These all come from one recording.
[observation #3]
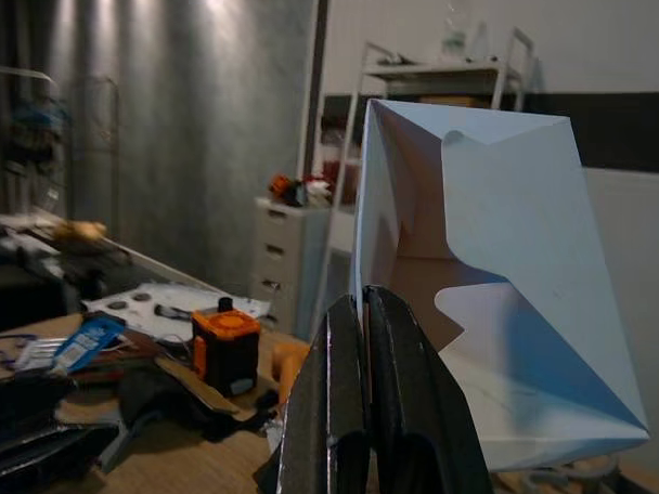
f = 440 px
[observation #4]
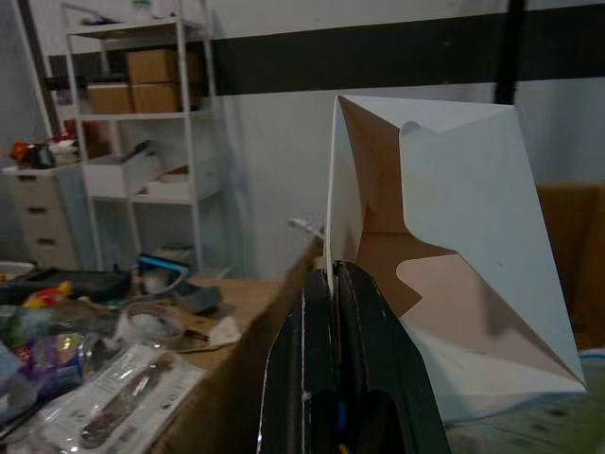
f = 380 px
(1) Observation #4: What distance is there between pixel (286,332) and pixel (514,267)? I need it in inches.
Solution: 3.1
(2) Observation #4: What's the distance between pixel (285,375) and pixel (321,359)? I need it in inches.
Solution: 0.3
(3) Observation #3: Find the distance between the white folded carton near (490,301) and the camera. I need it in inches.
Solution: 5.7
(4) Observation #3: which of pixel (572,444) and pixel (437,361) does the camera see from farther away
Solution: pixel (572,444)
